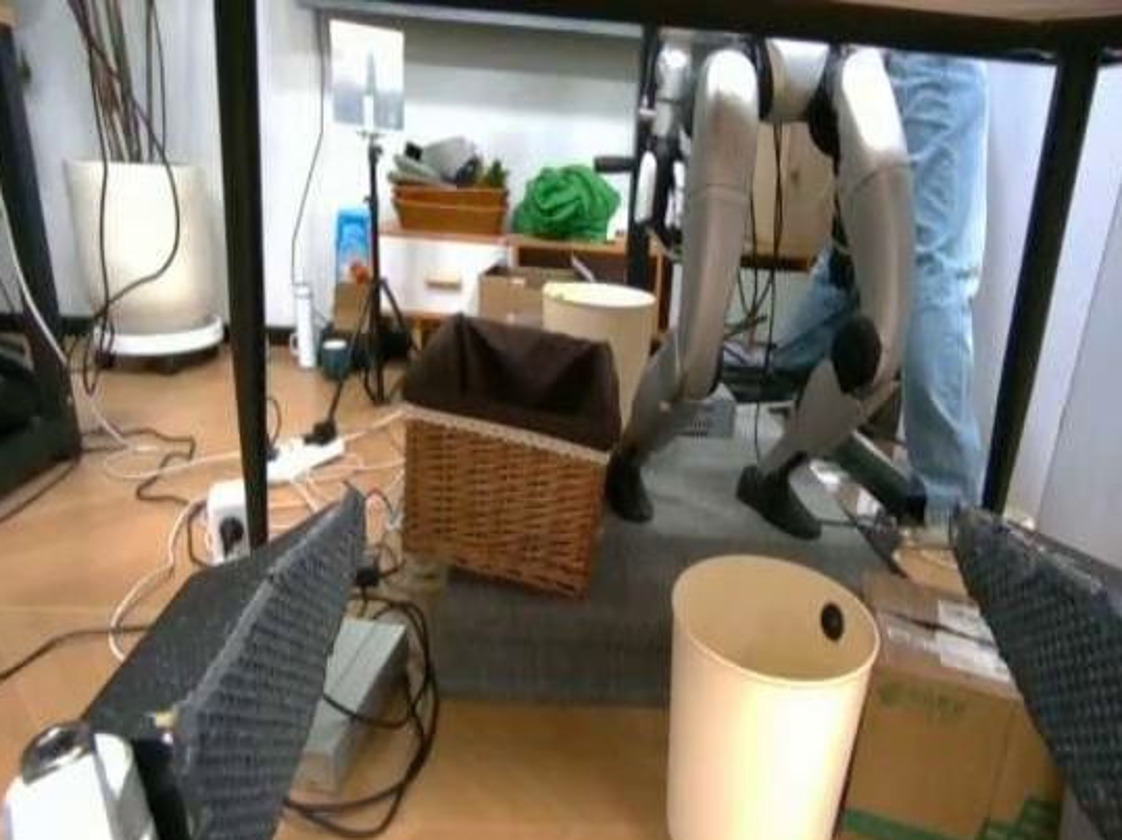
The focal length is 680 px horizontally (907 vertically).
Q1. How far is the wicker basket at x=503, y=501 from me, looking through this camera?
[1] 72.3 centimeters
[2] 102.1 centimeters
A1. 2

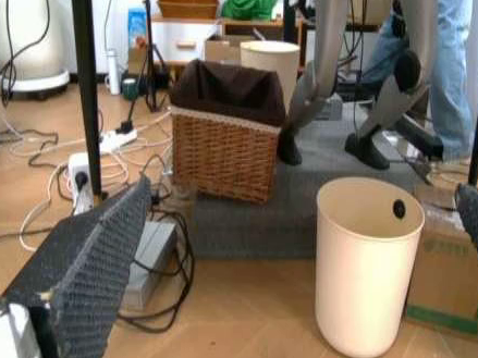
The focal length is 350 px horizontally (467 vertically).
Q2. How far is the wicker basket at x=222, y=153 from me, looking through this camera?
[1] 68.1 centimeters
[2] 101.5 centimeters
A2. 2

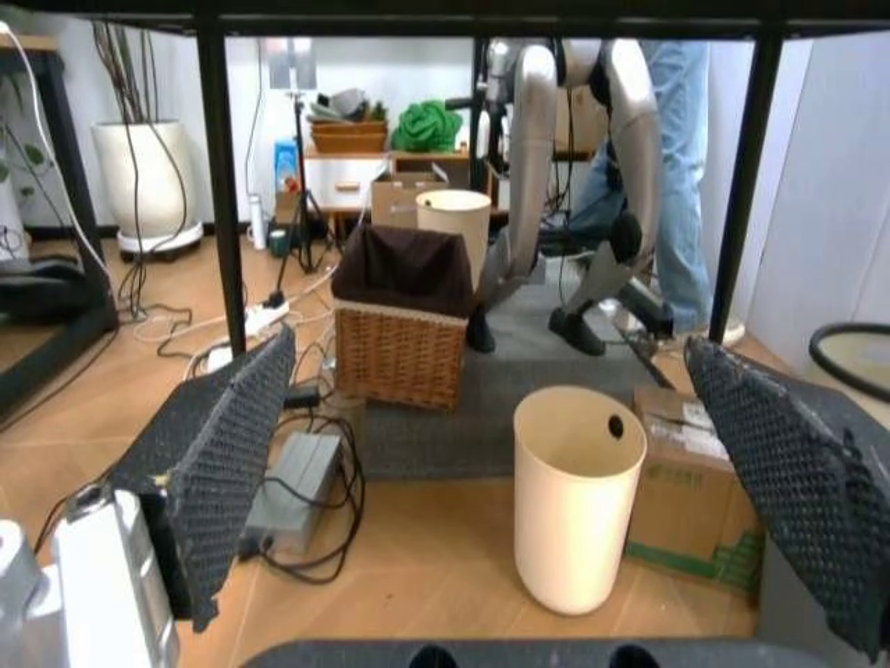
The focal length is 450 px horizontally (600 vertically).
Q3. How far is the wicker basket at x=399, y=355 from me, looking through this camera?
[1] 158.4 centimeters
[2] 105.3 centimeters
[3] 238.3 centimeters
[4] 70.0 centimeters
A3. 2

